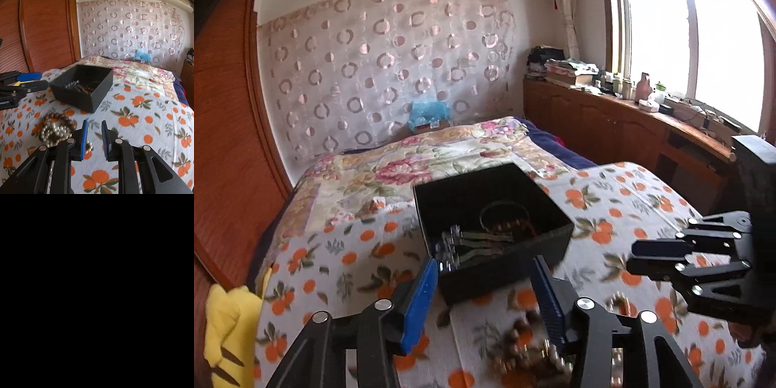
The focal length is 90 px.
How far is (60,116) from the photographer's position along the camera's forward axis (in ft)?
0.616

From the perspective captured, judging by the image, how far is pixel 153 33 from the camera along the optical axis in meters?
1.227

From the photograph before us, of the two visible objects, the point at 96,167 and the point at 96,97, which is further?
the point at 96,97

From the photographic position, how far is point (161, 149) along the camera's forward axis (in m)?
0.120

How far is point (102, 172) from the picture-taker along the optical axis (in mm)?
107

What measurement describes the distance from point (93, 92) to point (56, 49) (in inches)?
43.57

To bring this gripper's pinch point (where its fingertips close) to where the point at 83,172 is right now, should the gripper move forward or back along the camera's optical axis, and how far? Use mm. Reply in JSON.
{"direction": "back", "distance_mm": 20}

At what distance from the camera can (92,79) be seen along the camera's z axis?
11.25 inches

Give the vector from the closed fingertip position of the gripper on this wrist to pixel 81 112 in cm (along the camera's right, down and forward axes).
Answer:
(-3.3, -0.6, 7.8)

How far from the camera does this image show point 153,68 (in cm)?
106.2

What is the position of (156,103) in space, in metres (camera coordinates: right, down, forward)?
(0.162, 0.015, 0.211)

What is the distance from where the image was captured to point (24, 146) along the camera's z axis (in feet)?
0.438

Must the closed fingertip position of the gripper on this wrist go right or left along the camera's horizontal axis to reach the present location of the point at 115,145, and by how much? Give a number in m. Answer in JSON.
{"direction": "right", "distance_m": 0.019}

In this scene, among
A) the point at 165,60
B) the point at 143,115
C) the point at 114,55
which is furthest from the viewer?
the point at 114,55

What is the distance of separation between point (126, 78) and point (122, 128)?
0.784 meters

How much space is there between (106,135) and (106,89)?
6.17 inches

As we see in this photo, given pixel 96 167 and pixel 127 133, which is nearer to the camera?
pixel 96 167

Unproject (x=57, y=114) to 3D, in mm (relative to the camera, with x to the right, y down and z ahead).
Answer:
(-89, 38, 191)

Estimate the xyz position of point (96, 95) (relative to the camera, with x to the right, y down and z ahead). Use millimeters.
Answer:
(-1, -4, 185)

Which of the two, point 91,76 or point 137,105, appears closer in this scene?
point 137,105

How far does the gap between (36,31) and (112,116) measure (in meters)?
1.065

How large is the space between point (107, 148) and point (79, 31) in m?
2.451

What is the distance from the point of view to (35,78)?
16.9cm

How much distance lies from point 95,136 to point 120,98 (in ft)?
0.387

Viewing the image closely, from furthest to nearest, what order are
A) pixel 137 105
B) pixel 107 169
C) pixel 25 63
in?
pixel 25 63 → pixel 137 105 → pixel 107 169

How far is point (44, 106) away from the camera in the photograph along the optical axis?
0.742ft

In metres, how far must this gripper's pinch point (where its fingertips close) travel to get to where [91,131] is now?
0.048
